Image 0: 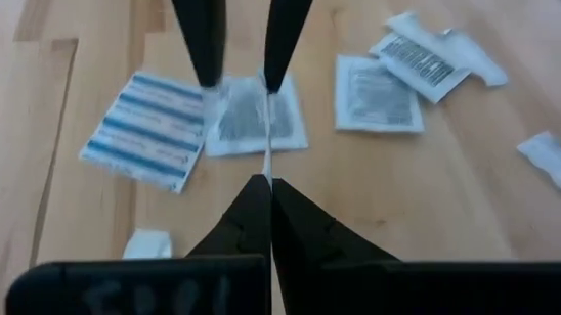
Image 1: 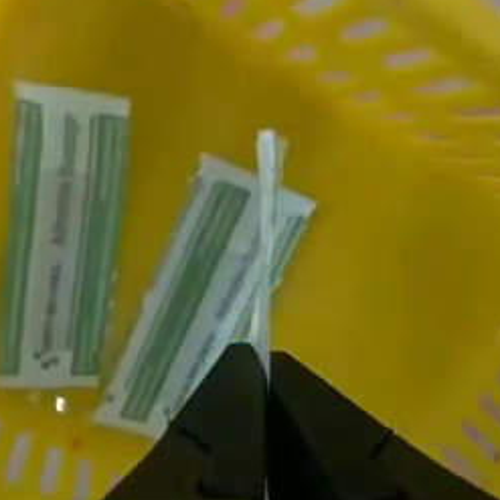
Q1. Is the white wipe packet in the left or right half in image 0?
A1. right

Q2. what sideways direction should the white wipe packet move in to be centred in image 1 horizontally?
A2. right

